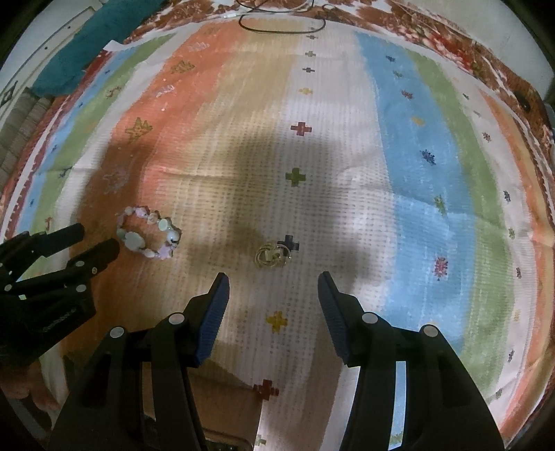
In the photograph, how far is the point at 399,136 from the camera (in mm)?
187

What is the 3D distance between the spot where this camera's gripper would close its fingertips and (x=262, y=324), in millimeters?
38

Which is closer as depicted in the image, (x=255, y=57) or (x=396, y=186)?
(x=396, y=186)

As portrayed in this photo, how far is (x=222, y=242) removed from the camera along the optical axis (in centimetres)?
16.1

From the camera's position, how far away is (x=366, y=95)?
20.6cm

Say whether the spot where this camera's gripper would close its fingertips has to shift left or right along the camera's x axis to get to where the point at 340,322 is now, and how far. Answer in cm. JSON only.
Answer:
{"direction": "right", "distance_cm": 2.5}

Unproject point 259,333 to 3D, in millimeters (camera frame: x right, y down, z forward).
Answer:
(-12, 77, 141)

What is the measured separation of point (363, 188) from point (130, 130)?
10.59 inches

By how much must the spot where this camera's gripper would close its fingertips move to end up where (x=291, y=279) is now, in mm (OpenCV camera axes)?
(10, 1, 22)

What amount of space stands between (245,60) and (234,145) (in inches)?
6.41

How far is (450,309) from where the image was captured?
5.35 inches

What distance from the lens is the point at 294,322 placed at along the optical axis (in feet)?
0.466

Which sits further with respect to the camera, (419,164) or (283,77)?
(283,77)

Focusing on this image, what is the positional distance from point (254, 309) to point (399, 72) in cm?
38.3

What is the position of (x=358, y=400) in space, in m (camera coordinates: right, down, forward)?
(0.023, 0.048, 0.041)

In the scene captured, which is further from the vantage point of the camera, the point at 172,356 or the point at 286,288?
the point at 286,288

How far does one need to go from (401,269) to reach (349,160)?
10.4 cm

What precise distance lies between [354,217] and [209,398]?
0.186 m

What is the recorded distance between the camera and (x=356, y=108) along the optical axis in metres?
0.198

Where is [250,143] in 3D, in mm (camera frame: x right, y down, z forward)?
(-24, -78, 186)

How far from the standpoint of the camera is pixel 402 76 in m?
0.227

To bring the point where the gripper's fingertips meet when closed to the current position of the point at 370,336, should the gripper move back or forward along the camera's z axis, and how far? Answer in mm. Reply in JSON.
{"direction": "back", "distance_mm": 62}

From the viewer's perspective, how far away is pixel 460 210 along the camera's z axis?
6.29 inches

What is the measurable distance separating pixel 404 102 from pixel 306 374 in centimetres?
31.7

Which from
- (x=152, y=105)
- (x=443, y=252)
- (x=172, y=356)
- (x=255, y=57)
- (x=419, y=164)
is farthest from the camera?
(x=255, y=57)

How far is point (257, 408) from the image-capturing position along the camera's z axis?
0.398ft

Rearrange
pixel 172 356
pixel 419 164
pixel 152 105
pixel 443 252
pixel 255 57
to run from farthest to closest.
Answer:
pixel 255 57
pixel 152 105
pixel 419 164
pixel 443 252
pixel 172 356
